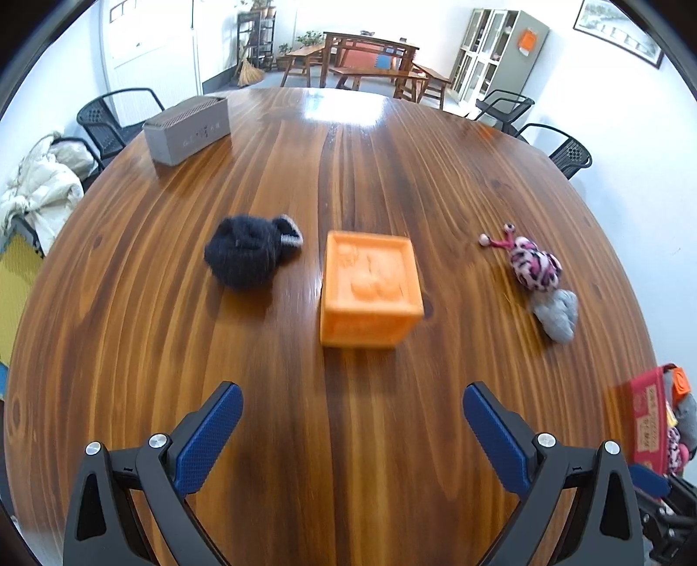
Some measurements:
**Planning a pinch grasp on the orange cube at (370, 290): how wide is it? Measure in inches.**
I'd say 2.2 in.

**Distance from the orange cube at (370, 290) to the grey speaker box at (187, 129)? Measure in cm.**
Close to 31.3 cm.

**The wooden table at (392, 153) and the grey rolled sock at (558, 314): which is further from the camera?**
The wooden table, it's more distant.

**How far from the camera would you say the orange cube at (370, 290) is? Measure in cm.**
14.4 cm from the camera.

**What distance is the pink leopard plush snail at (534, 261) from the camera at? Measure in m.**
0.209 m, roughly.

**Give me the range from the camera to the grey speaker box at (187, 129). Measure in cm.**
Somewhere near 23.1 cm.

